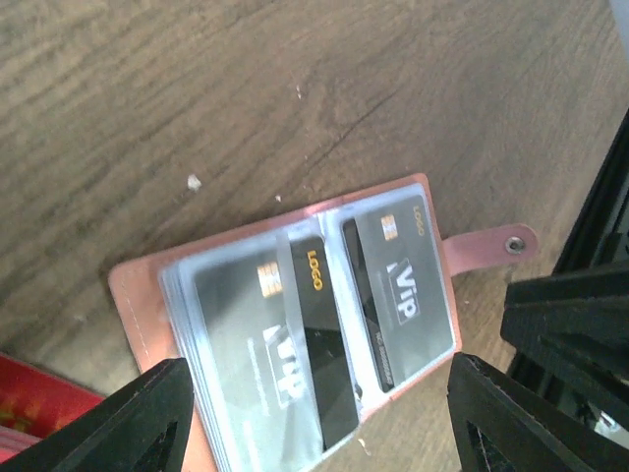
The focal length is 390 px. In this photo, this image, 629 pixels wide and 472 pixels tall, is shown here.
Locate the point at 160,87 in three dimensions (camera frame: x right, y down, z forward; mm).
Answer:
(-55, -53, 134)

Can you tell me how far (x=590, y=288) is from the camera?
0.542ft

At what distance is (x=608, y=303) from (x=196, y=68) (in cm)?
17.5

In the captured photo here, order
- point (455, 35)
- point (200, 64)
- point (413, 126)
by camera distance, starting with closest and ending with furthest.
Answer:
point (200, 64), point (413, 126), point (455, 35)

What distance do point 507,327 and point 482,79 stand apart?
0.164 meters

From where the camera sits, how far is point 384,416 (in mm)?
194

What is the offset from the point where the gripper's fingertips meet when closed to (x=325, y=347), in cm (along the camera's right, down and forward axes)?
(0.2, 0.9, 6.0)

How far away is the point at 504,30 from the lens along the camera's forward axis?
0.262m

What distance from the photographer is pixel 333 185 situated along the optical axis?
0.177 metres

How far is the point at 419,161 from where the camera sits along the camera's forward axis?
0.210 metres

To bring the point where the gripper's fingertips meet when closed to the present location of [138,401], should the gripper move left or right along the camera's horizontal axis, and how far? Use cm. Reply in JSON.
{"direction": "left", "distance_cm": 3.3}

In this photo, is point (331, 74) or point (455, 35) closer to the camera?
point (331, 74)

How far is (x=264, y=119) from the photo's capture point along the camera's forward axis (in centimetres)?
15.7

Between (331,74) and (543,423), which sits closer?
(543,423)

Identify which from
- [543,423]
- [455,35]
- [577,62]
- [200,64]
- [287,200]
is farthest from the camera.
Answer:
[577,62]

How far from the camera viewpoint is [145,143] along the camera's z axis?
0.131 meters

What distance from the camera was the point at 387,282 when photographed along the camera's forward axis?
182mm

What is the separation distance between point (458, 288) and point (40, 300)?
0.203 metres

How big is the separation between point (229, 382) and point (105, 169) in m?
0.081

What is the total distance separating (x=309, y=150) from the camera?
16.9 cm

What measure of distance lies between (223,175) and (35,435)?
100mm

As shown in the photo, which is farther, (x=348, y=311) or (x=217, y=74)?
(x=348, y=311)

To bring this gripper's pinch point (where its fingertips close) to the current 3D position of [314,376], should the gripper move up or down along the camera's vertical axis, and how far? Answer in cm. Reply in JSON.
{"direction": "down", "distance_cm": 1.9}

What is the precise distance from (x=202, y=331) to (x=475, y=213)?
0.184 m

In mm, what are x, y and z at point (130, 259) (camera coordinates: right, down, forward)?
(-63, 7, 128)

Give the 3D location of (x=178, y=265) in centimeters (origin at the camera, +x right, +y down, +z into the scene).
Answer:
(-4.4, 0.8, 12.1)

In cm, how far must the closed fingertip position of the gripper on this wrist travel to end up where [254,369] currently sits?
4.7
